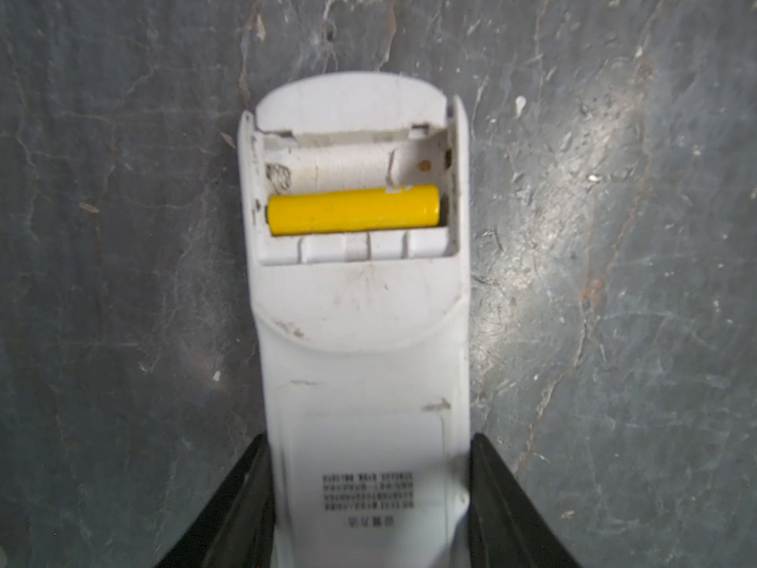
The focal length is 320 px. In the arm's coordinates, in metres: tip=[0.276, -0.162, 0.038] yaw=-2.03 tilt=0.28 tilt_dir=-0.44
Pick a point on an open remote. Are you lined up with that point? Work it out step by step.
Open remote: pixel (363, 344)
Where the gripper would land: (368, 458)
Gap right in the picture ~ -0.001 m
Gap up in the picture ~ 0.038 m
Picture right, in the arm's axes = (cos(yaw), sin(yaw)) = (cos(-2.03), sin(-2.03)) = (-0.443, -0.896)
Picture up, in the arm's axes = (-sin(yaw), cos(yaw)) = (0.896, -0.443)
Move = gap right * picture right + gap up * picture up = -0.001 * (-0.443, -0.896) + 0.038 * (0.896, -0.443) = (0.034, -0.016) m
New position = tip + move = (0.276, -0.162) + (0.034, -0.016) = (0.310, -0.178) m
Length of the move = sqrt(0.034**2 + (-0.016)**2) = 0.038 m
Lined up (within 0.02 m)? 0.038 >= 0.02, so no
